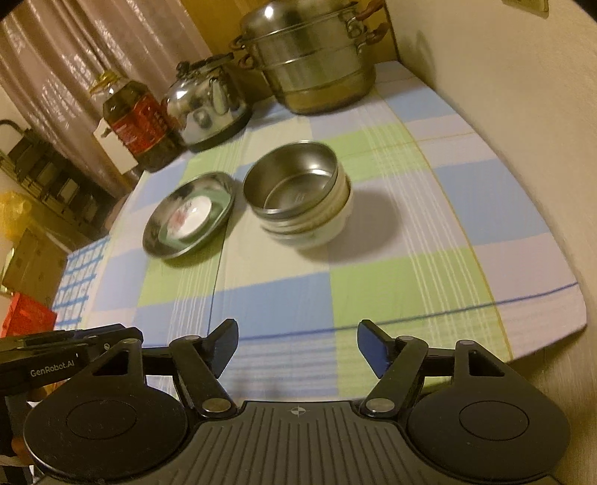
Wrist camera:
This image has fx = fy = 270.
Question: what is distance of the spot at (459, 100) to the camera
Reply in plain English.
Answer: The spot at (459, 100) sits about 40.8 centimetres away.

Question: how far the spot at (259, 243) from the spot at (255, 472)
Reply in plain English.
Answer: Around 38.1 centimetres.

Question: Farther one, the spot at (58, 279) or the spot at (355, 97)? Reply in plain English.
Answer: The spot at (58, 279), by depth.

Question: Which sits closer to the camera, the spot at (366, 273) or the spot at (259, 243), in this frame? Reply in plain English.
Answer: The spot at (366, 273).

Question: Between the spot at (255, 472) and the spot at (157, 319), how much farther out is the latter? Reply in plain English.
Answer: Approximately 36.7 centimetres.

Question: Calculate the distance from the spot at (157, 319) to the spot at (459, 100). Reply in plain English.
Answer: Best guess: 67.3 centimetres.

